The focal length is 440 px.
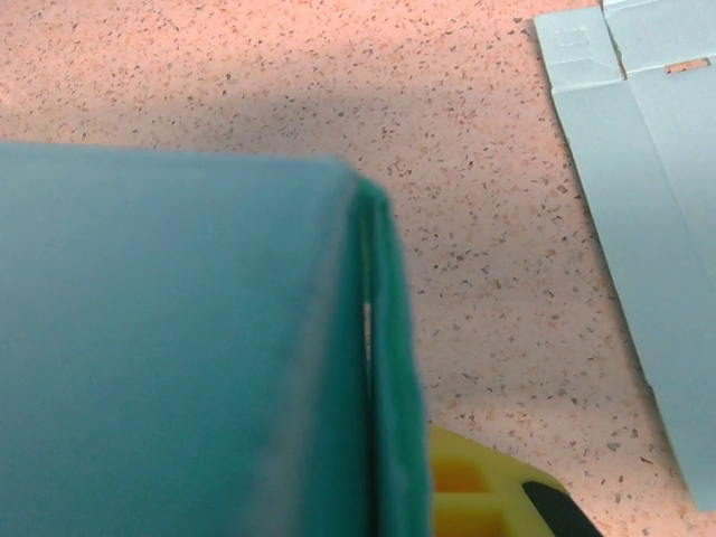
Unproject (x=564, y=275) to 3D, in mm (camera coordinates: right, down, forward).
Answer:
(91, 1, 194)

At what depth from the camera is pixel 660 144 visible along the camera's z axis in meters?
0.203

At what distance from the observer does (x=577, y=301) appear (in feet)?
0.622

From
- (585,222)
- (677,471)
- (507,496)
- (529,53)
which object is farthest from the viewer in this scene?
(529,53)

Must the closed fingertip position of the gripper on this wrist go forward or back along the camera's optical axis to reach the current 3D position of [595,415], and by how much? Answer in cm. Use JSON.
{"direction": "forward", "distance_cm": 8.2}

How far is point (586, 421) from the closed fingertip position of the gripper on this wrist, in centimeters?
12.5

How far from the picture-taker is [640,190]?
0.650 feet

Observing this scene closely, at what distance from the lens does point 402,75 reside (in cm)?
24.2

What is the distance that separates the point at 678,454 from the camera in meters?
0.166

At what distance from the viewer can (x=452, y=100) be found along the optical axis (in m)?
0.232

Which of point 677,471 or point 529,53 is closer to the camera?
point 677,471

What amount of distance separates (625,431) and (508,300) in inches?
2.68

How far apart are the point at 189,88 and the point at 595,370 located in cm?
26.9

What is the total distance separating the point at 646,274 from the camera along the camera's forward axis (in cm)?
18.7

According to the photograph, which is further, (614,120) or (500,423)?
(614,120)

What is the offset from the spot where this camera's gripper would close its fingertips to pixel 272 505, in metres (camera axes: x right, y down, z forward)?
(-0.013, -0.003, -0.034)

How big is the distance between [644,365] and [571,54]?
6.15 inches

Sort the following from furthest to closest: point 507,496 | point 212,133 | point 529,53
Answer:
point 212,133 > point 529,53 > point 507,496

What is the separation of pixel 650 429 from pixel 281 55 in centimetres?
26.8

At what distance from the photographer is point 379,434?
0.079 m

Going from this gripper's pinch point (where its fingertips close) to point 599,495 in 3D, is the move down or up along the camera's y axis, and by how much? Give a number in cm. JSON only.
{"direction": "down", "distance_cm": 5.1}

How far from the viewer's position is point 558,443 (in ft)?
0.573

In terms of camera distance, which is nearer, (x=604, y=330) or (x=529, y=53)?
(x=604, y=330)

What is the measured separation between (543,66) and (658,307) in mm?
135

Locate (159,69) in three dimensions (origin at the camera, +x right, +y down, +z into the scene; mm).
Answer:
(-128, -130, 278)

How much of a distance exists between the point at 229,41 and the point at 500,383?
0.255 meters

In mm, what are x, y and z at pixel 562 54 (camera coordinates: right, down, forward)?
(104, -112, 222)
